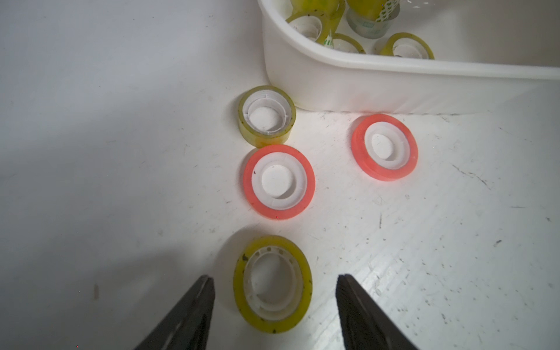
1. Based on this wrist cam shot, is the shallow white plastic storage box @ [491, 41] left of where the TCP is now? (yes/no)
No
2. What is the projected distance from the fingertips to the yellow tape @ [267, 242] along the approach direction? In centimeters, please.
Roughly 2.4 cm
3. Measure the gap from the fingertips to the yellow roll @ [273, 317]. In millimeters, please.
Roughly 26 mm
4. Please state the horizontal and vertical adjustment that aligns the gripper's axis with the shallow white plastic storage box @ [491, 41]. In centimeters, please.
21.6 cm to the right / 10.8 cm up
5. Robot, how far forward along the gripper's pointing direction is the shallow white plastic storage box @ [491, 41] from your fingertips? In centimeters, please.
Roughly 16.8 cm
